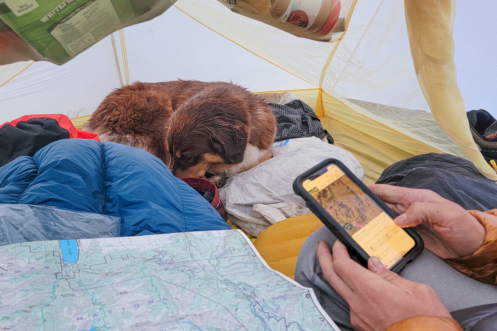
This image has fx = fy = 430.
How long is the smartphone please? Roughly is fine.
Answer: 6 in
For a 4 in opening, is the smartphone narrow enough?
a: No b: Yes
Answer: b
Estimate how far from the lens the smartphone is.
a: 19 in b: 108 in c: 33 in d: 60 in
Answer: a
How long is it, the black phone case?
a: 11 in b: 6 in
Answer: b
